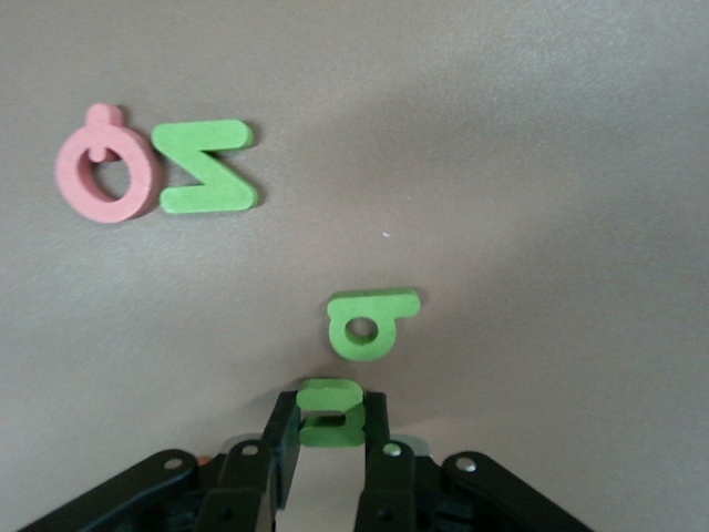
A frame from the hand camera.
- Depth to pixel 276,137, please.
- approx. 5.8 inches
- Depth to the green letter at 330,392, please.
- approx. 6.2 inches
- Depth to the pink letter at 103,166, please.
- approx. 5.9 inches
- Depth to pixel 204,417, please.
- approx. 6.7 inches
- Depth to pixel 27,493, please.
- approx. 7.0 inches
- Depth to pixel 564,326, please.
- approx. 6.3 inches
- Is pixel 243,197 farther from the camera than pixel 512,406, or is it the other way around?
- pixel 512,406
